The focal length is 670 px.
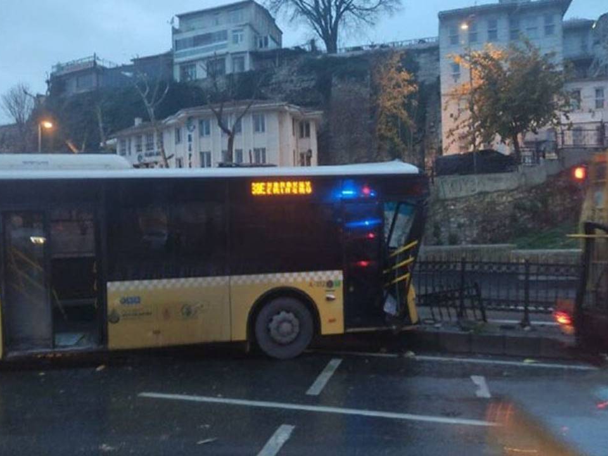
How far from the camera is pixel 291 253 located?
34.6ft

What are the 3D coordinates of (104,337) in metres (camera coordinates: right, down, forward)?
(-2.93, 1.62, 9.68)

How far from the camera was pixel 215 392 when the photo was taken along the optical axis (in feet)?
27.8

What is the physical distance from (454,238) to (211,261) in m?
19.9

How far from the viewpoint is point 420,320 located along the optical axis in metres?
12.4

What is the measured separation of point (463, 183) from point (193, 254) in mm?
23076

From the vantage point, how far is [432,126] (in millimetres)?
57634

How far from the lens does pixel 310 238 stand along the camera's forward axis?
10.6 m

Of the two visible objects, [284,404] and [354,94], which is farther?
[354,94]

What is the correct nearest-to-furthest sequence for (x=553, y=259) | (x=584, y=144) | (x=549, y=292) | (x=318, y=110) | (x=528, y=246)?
(x=549, y=292)
(x=553, y=259)
(x=528, y=246)
(x=584, y=144)
(x=318, y=110)

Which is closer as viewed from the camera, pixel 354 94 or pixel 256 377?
pixel 256 377

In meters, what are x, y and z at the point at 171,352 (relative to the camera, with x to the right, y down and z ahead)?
(-2.23, 2.10, 11.15)

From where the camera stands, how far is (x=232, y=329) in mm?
10273

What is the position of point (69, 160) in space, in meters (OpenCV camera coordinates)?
(-3.65, -1.05, 10.20)

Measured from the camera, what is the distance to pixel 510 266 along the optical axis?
12784 millimetres

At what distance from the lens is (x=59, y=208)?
9697mm

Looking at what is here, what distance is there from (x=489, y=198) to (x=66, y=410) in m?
25.9

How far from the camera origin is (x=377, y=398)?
27.2 ft

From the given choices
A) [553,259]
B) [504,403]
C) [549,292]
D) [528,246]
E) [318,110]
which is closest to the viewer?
[504,403]

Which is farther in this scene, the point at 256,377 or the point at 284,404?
the point at 256,377

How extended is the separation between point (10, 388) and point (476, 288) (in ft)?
25.9

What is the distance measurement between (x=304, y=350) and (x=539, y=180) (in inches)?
897

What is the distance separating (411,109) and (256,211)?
49.1m
